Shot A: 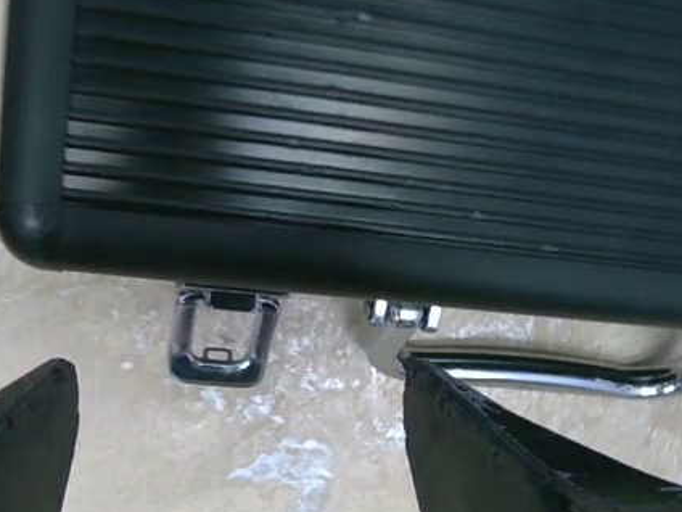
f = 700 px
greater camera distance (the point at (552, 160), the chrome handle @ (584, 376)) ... chrome handle @ (584, 376)
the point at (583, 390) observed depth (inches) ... 9.0
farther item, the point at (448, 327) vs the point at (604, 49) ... point at (448, 327)
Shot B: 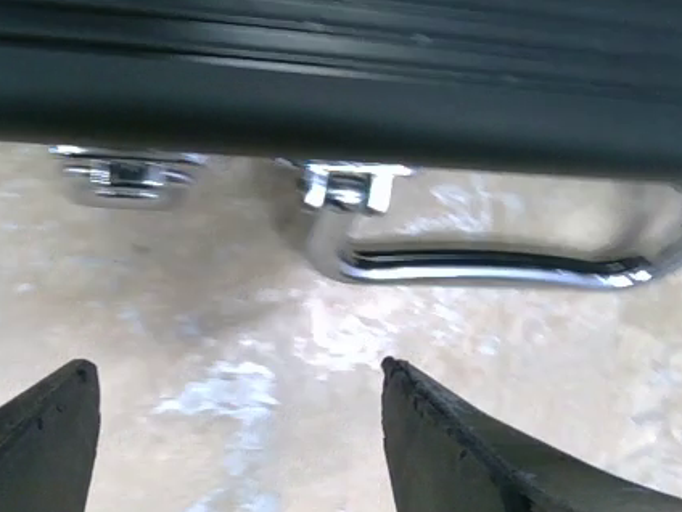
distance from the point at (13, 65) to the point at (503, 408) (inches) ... 6.8
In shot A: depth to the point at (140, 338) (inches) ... 7.9
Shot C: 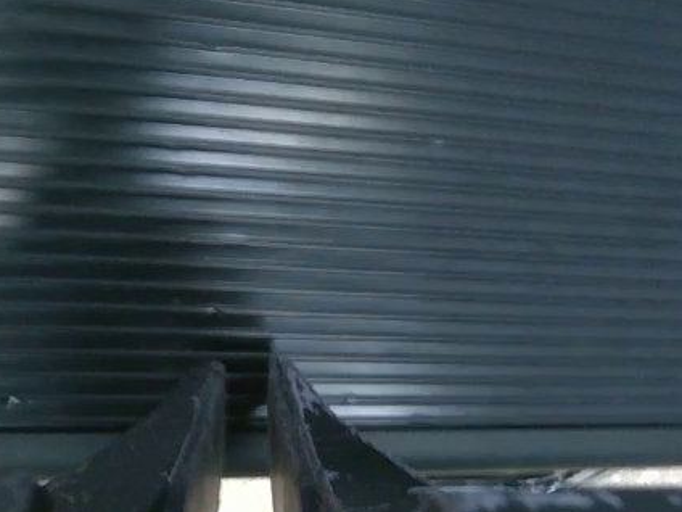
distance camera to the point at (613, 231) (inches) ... 7.0
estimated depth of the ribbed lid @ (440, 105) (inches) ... 6.2
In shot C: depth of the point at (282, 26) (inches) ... 5.7
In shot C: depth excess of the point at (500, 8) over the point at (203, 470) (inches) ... 2.2
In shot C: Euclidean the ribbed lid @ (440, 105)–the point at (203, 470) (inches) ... 3.7
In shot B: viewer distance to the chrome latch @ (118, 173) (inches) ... 5.0
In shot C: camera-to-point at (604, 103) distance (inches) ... 6.8
